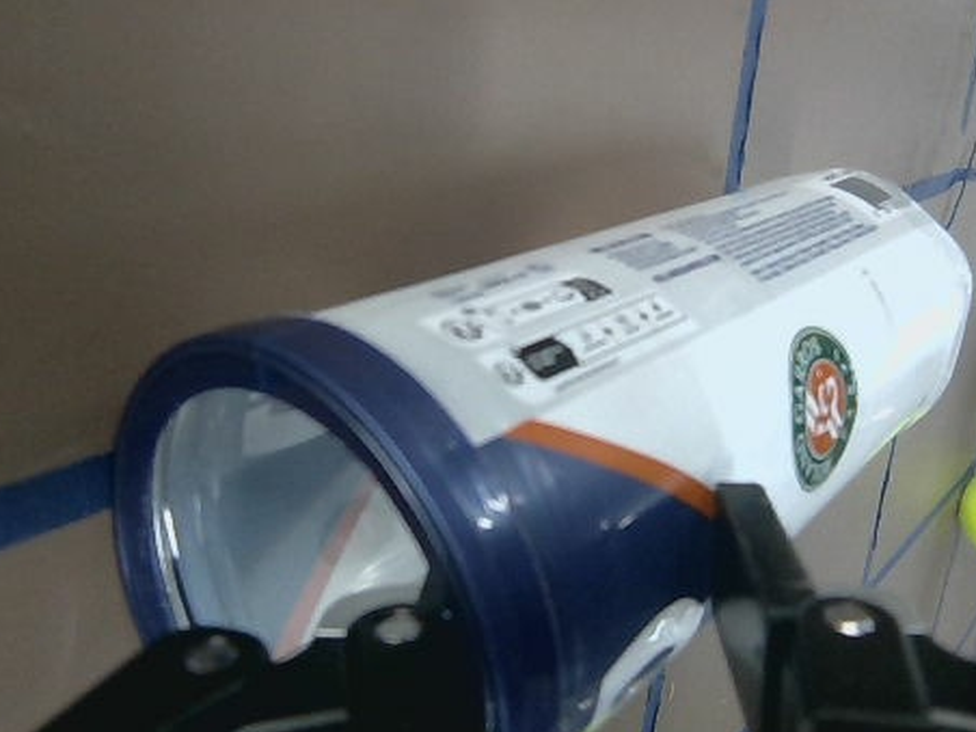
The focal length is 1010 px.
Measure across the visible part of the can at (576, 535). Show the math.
Physical size ≈ 7.2 cm
Endpoints: (502, 261), (621, 701)
Size in pixels = √((621 − 502)² + (701 − 261)²) = 456 px
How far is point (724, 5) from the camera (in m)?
0.270
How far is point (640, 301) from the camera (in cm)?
16.7
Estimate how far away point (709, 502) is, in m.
0.154
